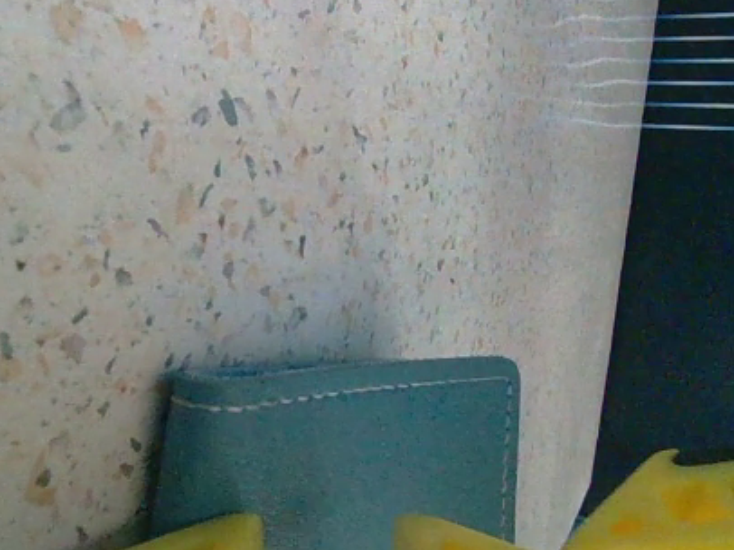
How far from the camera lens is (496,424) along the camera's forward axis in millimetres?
133

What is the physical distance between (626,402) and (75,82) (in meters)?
0.662

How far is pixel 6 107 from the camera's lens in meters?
0.062

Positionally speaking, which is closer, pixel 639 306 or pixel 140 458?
pixel 140 458

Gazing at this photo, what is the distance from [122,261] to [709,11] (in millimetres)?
656

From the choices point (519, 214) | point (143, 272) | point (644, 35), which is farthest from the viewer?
point (644, 35)

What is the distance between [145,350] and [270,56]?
0.045 m

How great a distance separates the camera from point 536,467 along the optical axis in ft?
1.178

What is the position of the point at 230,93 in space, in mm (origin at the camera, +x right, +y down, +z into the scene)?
(-18, -24, 93)

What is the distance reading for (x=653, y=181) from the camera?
63.8 centimetres

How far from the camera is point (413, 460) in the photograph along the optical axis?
0.373 feet

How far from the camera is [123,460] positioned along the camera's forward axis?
0.083 m

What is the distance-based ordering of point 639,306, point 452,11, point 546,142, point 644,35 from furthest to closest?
point 639,306 → point 644,35 → point 546,142 → point 452,11

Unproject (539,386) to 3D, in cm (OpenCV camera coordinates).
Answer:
(8.1, 5.3, 33.8)

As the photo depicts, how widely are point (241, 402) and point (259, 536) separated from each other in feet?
0.056

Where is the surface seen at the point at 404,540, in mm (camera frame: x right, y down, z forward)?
(4, 31, 82)

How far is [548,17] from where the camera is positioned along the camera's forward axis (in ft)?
0.827

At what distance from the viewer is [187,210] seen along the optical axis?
0.289 ft

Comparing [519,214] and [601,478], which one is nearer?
[519,214]

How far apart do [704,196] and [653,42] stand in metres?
0.140

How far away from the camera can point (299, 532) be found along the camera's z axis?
95mm

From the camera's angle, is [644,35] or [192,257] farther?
[644,35]

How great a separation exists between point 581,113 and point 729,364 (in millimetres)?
392
